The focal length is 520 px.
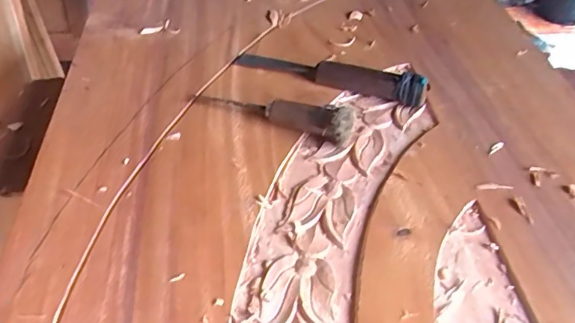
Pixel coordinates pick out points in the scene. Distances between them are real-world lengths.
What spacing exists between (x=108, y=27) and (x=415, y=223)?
1.508 feet

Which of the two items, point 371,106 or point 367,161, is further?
point 371,106

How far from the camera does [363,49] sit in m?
0.66

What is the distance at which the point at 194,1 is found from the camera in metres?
0.71

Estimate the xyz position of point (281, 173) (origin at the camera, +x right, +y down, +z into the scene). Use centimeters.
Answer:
(-0.5, 1.2, 49.0)

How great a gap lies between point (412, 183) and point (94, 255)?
0.29 m

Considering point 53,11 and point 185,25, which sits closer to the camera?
point 185,25

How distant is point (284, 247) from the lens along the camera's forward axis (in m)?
0.43

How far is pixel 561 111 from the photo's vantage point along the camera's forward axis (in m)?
0.57

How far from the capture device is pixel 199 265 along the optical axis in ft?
1.34

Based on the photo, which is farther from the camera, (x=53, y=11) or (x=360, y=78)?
(x=53, y=11)

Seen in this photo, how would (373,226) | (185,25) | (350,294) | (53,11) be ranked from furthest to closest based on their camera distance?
(53,11), (185,25), (373,226), (350,294)

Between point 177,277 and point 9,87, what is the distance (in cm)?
50.6

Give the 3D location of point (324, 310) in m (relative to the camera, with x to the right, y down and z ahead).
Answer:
(0.028, 0.113, 0.390)

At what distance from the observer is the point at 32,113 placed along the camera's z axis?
0.56 metres

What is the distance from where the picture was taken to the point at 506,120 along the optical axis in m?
0.56

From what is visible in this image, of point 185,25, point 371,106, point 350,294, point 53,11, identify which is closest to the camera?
point 350,294

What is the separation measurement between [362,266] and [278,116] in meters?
0.19

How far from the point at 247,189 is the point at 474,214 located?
206 millimetres

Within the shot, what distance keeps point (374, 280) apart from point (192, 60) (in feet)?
1.17

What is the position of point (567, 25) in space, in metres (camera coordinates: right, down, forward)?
(1.349, -0.656, 2.487)

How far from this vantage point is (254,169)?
1.602 feet

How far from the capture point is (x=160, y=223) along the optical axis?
0.43 metres
